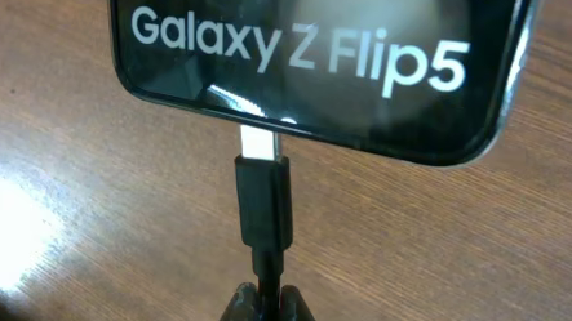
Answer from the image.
sensor-to-point (350,102) distance ... 6.7 cm
point (132,288) camera depth ... 30.0 cm
point (546,81) depth ... 27.7 cm
point (351,281) distance from lens ... 27.4 cm
